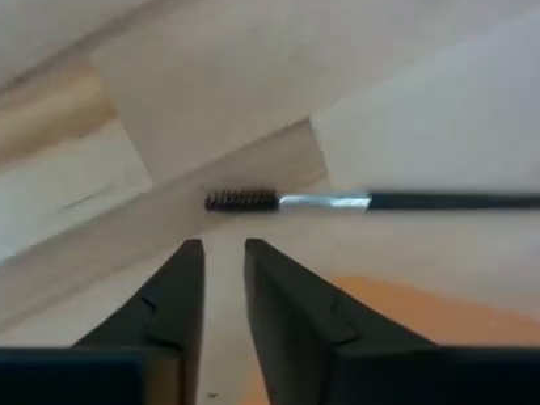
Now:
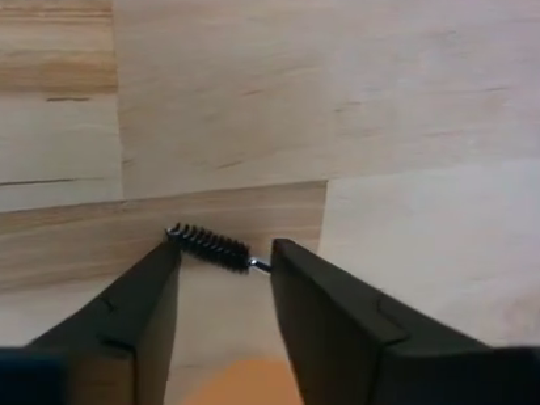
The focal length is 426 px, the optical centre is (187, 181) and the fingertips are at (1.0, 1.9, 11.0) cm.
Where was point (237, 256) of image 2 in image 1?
[266, 201]
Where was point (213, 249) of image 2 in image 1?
[243, 202]
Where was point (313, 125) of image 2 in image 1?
[276, 80]
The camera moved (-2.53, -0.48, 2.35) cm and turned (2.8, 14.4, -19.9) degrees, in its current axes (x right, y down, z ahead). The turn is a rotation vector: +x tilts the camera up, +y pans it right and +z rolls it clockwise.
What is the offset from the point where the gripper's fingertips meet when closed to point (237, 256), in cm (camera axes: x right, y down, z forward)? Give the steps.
Same point in image 1: (266, 201)
Lens distortion: small
Without the rotation = (266, 201) rotated by (-2.8, -14.4, 19.9) degrees = (145, 228)
Disparity in x = 145 - 237 = -92 px
Pixels from centre = 145 - 187 = -42 px
Depth = (focal length · move right - pixels from centre · move ahead) / disparity = (426 · (-2.53) - (-42) · 2.35) / (-92) = (-1077.78 - (-98.7)) / (-92) = -979.08 / (-92) = 10.6 cm
Right of the camera = (x - centre x) · depth / focal length = (237 - 187) · 10.6 / 426 = 1.2 cm
Down from the camera = (y - centre y) · depth / focal length = (256 - 181) · 10.6 / 426 = 1.9 cm
Offset = (right, down, depth) - fingertips = (1.2, 1.9, 10.6) - (1.0, 1.9, 11.0) = (0.2, 0.0, -0.4) cm
If I closed now, would that point be between the fingertips? yes
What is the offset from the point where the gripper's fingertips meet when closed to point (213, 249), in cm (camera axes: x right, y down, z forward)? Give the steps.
Same point in image 1: (243, 202)
Lens distortion: small
Without the rotation = (243, 202) rotated by (-2.8, -14.4, 19.9) degrees = (123, 222)
Disparity in x = 123 - 213 = -90 px
Pixels from centre = 123 - 187 = -64 px
Depth = (focal length · move right - pixels from centre · move ahead) / disparity = (426 · (-2.53) - (-64) · 2.35) / (-90) = (-1077.78 - (-150.4)) / (-90) = -927.38 / (-90) = 10.3 cm
Right of the camera = (x - centre x) · depth / focal length = (213 - 187) · 10.3 / 426 = 0.6 cm
Down from the camera = (y - centre y) · depth / focal length = (249 - 181) · 10.3 / 426 = 1.6 cm
Offset = (right, down, depth) - fingertips = (0.6, 1.6, 10.3) - (1.0, 1.9, 11.0) = (-0.4, -0.3, -0.7) cm
If I closed now, would that point be between the fingertips? yes
